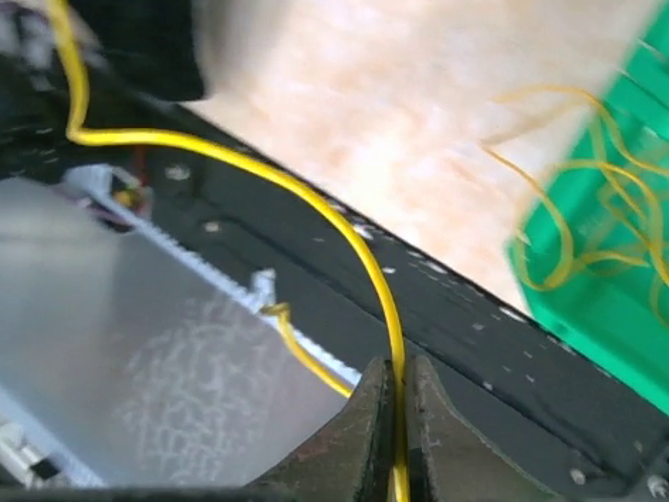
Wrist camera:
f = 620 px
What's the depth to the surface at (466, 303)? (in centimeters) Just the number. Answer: 42.2
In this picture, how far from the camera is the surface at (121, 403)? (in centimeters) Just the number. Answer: 68.5
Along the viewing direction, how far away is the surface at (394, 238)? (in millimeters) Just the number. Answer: 449
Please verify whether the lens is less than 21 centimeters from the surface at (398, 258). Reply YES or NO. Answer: NO
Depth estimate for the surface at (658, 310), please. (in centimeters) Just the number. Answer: 33.5
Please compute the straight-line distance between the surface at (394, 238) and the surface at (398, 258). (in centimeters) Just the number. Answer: 1.5
